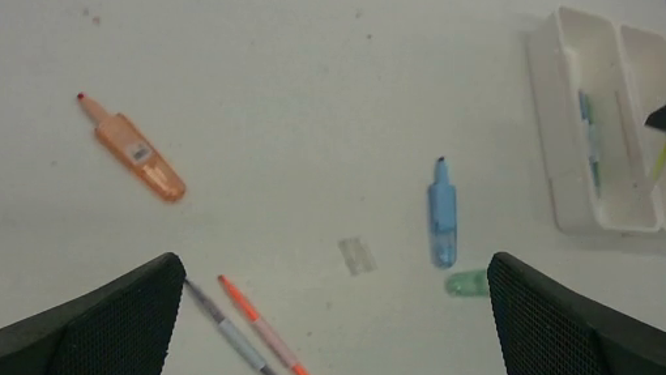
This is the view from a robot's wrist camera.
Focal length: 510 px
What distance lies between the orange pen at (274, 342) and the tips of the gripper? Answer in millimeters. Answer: 278 mm
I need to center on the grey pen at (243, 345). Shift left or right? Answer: left
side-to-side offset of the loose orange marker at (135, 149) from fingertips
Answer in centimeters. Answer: left 16.6 cm
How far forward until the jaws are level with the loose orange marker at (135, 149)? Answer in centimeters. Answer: 21.9 cm
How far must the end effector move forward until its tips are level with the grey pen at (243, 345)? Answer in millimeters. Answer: 102 mm
